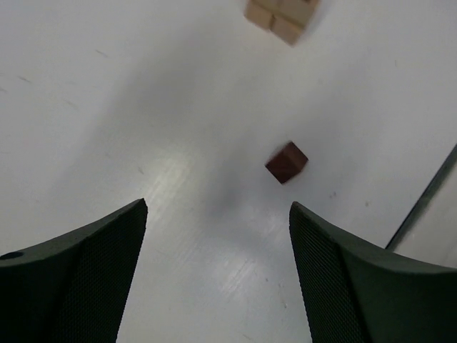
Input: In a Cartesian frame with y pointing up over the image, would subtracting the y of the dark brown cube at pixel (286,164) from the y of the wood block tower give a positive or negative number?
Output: positive
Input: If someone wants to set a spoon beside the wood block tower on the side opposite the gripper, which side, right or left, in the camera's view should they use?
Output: right
